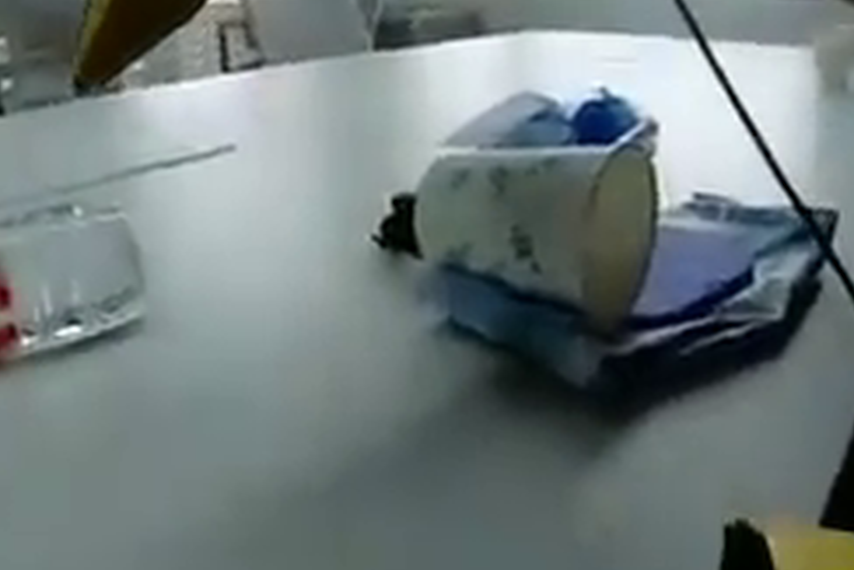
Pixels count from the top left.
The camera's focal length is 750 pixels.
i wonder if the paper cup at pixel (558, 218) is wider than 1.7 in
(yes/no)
Yes

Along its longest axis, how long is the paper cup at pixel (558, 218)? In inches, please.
About 4 in

